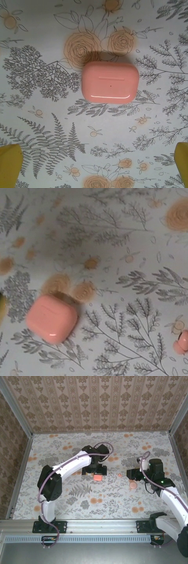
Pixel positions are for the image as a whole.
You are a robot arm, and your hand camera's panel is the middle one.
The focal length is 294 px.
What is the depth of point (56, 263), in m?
0.367
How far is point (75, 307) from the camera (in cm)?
32.6
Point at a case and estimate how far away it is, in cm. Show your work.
Pixel: (51, 317)
Endpoints: (40, 336), (62, 301)
Size in pixels = √((62 - 40)² + (336 - 301)²) = 41 px
True size ≈ 4.3 cm
Depth = focal length × true size / size in pixels = 294 × 4.3 / 41 = 30.8 cm
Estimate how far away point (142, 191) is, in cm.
36.4
